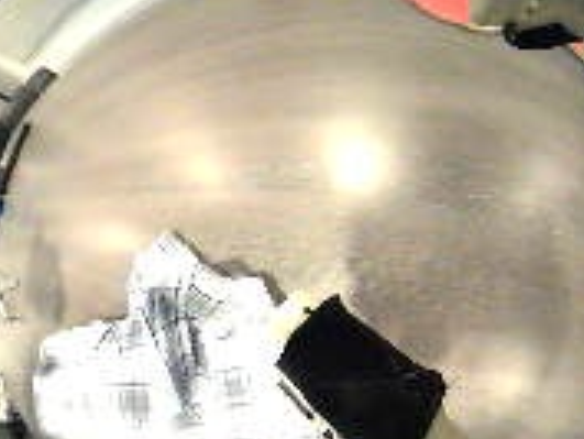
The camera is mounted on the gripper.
The depth of point (278, 278) is 21.6 centimeters.
The depth of point (226, 173) is 26.8 centimeters.
The depth of point (196, 90) is 33.0 centimeters.
The depth of point (28, 193) is 49.2 centimeters.
The depth of point (179, 84) is 35.0 centimeters.
The depth of point (390, 110) is 23.9 centimeters.
